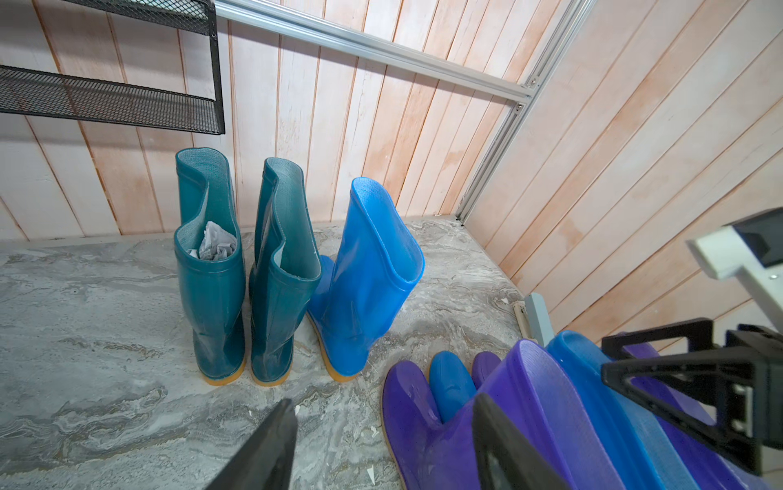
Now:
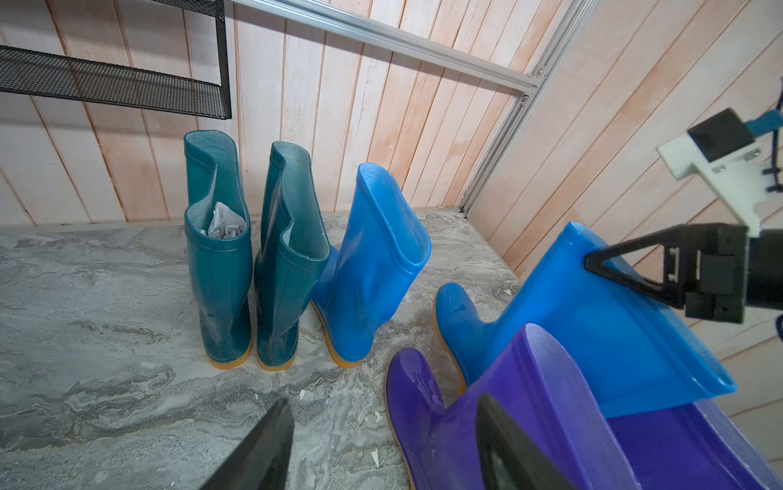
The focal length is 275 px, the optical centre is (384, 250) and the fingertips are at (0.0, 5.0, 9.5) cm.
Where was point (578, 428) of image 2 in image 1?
[574, 449]
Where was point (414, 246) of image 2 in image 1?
[408, 263]
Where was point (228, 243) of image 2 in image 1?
[219, 264]
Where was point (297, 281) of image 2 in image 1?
[288, 301]
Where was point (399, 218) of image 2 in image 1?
[392, 234]
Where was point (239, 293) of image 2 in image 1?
[231, 312]
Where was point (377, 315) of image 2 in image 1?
[372, 330]
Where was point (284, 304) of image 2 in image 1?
[277, 322]
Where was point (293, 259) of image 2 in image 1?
[284, 280]
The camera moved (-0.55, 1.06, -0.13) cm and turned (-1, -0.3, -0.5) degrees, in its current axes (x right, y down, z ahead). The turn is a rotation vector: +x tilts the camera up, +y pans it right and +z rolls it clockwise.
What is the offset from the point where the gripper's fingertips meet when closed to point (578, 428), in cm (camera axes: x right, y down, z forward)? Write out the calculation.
Same point in image 1: (574, 449)
Lens distortion: small, but non-square pixels can throw off triangulation
Depth ~ 19.3 cm
Right of the camera ~ 13.7 cm
Down from the camera ~ 11.7 cm
From the fingertips = (right, down, depth) - fingertips = (13.7, 11.7, 19.3) - (0.0, 5.0, 9.5) = (13.7, 6.7, 9.8) cm
Between the fingers? no
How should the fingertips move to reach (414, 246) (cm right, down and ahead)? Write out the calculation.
Same point in image 1: (408, 263)
Lens distortion: small, but non-square pixels can throw off triangulation
Depth ~ 28.9 cm
Right of the camera = (x - centre x) * depth / focal length = (414 - 384) * 28.9 / 275 = 3.2 cm
Down from the camera = (y - centre y) * depth / focal length = (246 - 250) * 28.9 / 275 = -0.4 cm
From the fingertips = (right, down, depth) - fingertips = (3.2, -0.4, 28.9) - (0.0, 5.0, 9.5) = (3.2, -5.4, 19.4) cm
Between the fingers? no
